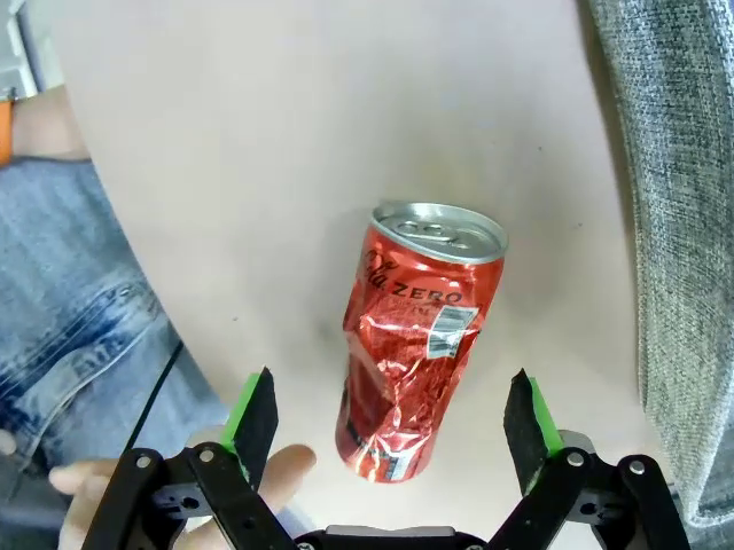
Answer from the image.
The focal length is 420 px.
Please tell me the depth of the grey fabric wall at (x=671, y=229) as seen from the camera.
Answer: The grey fabric wall at (x=671, y=229) sits about 0.11 meters away.
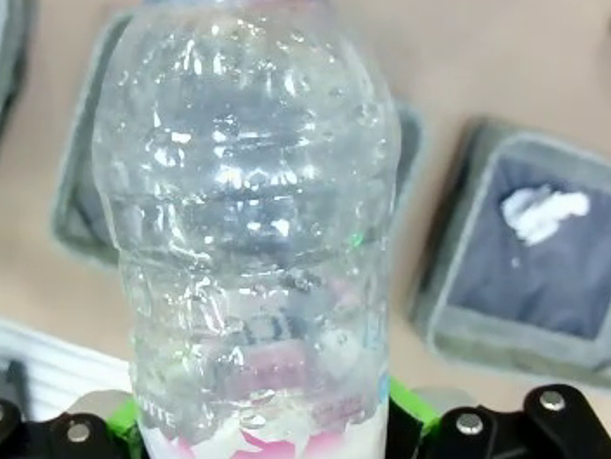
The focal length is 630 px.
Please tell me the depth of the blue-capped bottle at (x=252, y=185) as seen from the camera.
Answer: The blue-capped bottle at (x=252, y=185) sits about 0.08 meters away.
